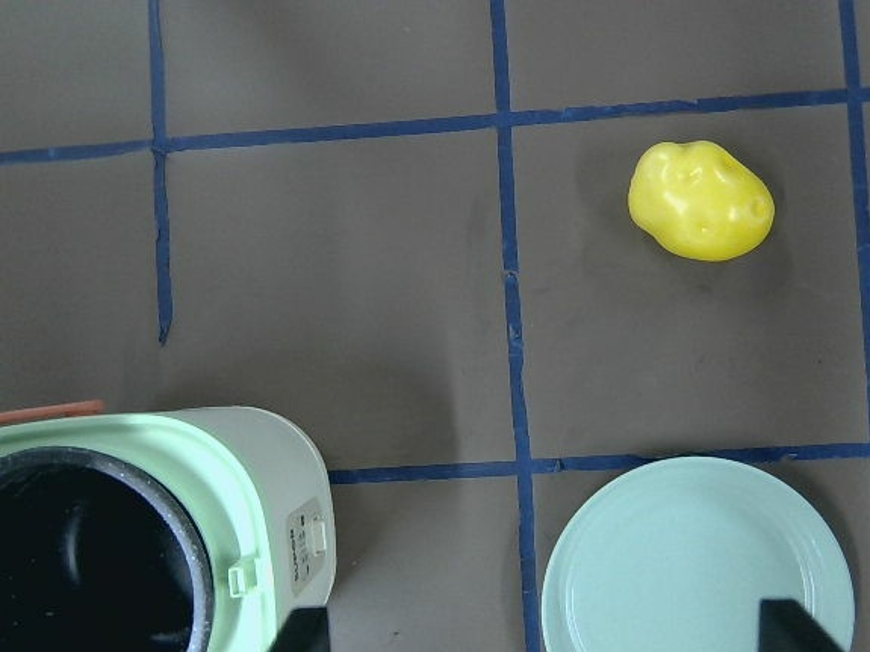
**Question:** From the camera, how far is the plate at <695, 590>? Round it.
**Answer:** Somewhere near 47 centimetres.

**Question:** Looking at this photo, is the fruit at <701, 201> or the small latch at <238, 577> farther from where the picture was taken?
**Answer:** The fruit is farther.

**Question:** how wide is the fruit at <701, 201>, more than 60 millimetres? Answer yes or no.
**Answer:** yes

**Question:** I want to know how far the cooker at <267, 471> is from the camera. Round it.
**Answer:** It's about 35 centimetres away.

